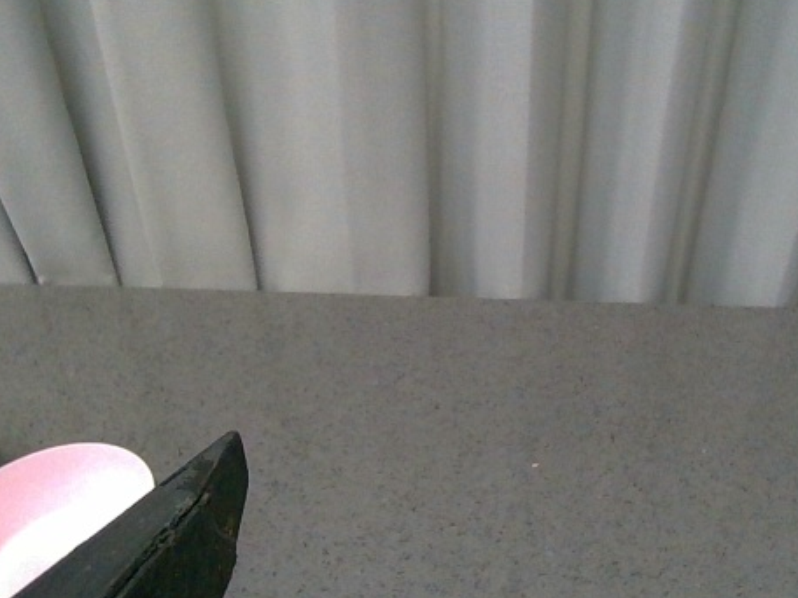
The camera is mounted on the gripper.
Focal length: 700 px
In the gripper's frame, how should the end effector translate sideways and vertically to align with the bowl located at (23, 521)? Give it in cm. left: 28.2; down: 26.9
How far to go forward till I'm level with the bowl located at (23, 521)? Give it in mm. 224
